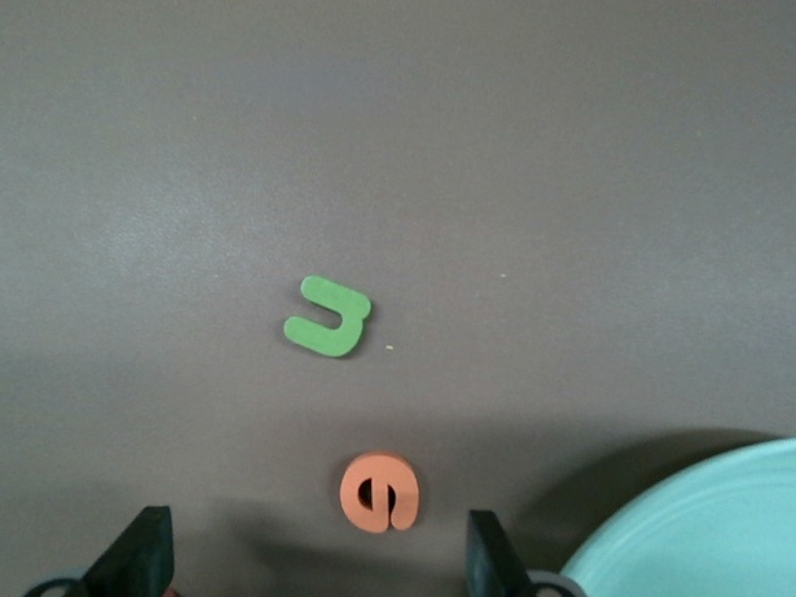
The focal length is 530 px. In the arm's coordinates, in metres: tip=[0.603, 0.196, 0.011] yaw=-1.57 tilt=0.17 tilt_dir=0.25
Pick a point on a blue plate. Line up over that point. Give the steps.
Blue plate: pixel (703, 544)
Where the gripper would land: (329, 510)
Offset right in the image ≈ 0.121 m
Offset up in the image ≈ -0.009 m
Image right, in the arm's axes = (cos(yaw), sin(yaw)) = (cos(-1.57), sin(-1.57)) = (0.001, -1.000)
Image up, in the arm's axes = (-sin(yaw), cos(yaw)) = (1.000, 0.001)
Move = offset right × image right + offset up × image up = 0.121 × (0.001, -1.000) + (-0.009) × (1.000, 0.001) = (-0.009, -0.121) m
Target = tip + move = (0.603, 0.196) + (-0.009, -0.121) = (0.594, 0.075) m
Distance to move = √((-0.009)² + (-0.121)²) = 0.121 m
Lined up before the move (within 0.02 m)? 0.121 ≥ 0.02, so no
